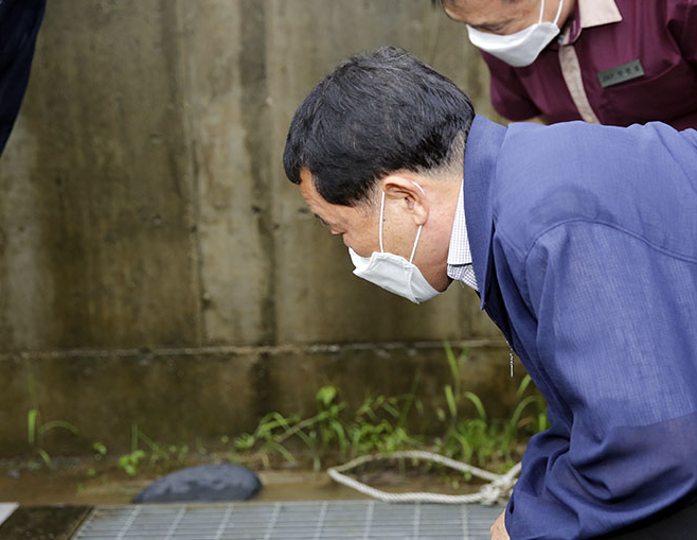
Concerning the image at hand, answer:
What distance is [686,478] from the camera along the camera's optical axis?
140 centimetres

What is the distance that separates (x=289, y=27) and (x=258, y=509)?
1803 mm

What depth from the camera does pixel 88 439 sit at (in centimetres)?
406

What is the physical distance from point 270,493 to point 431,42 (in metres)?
1.83

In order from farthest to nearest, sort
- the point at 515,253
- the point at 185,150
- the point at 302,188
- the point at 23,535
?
the point at 185,150 → the point at 23,535 → the point at 302,188 → the point at 515,253

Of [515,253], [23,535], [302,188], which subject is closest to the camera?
[515,253]

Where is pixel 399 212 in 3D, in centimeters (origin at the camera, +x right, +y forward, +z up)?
(9, 172, 10)

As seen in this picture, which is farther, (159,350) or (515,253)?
(159,350)

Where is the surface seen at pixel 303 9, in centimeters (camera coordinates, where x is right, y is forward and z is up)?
(-17, 366, 100)

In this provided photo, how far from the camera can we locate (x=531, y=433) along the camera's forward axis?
3.96 meters

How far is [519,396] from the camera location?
12.8 feet

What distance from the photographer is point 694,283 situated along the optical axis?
4.71ft

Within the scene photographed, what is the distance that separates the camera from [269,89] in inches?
147

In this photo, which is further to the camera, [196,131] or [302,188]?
[196,131]

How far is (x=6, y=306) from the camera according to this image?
12.8ft

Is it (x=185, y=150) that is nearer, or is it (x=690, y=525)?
(x=690, y=525)

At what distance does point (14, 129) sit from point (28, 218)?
0.35m

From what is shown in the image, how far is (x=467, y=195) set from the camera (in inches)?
63.0

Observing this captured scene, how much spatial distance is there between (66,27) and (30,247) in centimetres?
88

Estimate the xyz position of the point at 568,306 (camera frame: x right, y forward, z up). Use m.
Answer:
(0.32, 1.40, -0.05)

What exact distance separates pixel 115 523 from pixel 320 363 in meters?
1.07

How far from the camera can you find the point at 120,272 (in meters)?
3.89

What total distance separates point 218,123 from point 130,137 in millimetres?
351
